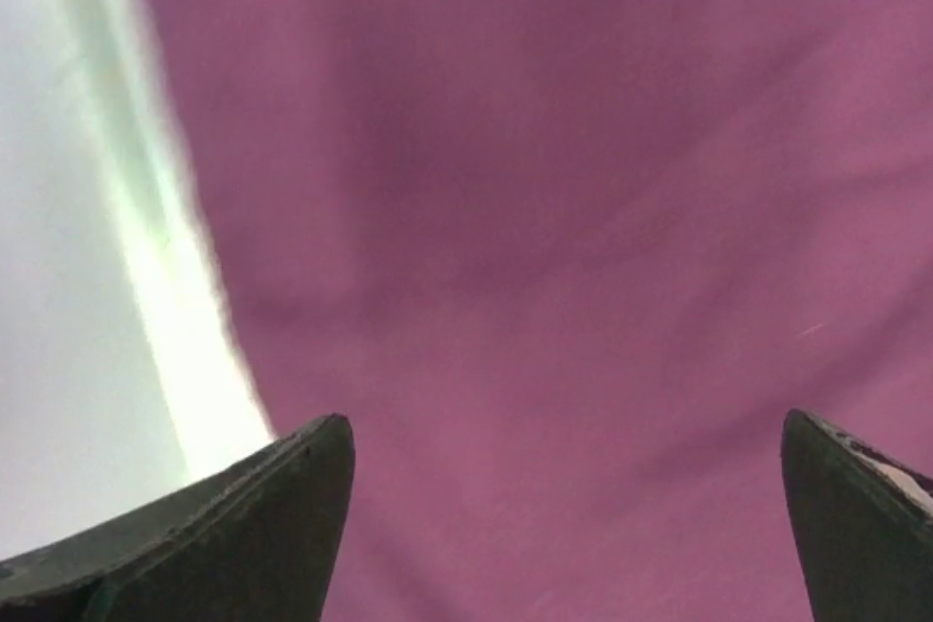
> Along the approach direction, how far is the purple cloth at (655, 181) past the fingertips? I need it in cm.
It's 12.1 cm.
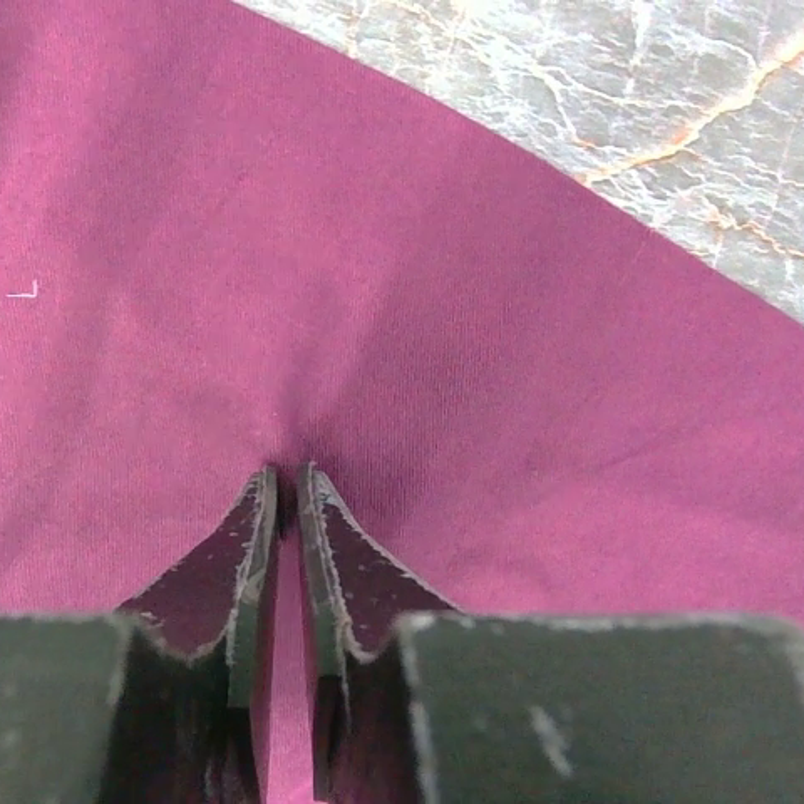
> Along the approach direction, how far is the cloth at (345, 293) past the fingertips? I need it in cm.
It's 2.9 cm.
